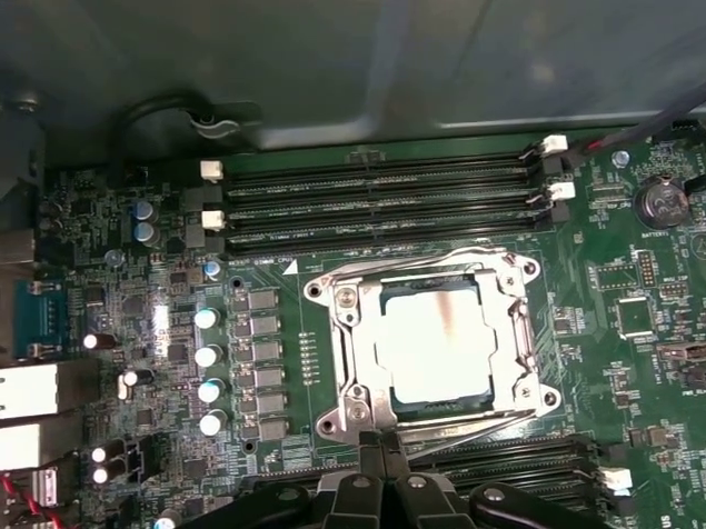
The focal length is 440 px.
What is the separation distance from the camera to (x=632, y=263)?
19.6cm

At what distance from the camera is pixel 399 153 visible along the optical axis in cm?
19.6

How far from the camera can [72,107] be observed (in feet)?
0.48

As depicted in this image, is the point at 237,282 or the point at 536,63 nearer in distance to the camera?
the point at 536,63

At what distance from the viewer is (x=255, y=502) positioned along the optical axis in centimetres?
9.7

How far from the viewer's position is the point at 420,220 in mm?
191

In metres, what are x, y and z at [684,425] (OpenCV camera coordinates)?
(0.143, 0.069, 0.186)

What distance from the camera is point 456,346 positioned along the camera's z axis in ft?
0.58

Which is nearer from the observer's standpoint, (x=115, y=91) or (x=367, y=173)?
(x=115, y=91)

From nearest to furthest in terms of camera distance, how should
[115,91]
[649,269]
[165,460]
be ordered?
[115,91]
[165,460]
[649,269]

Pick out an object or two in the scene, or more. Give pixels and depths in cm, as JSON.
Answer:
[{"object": "cpu cover", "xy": [520, 337], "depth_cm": 18.2}]

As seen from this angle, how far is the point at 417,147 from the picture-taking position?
7.74 inches

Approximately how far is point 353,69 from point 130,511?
183 millimetres

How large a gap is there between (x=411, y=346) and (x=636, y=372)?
101mm

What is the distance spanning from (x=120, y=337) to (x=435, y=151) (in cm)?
15.5

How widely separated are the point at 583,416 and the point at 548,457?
2.4cm

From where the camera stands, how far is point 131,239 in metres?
0.18

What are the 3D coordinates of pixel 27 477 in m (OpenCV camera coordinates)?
(-0.115, 0.076, 0.153)
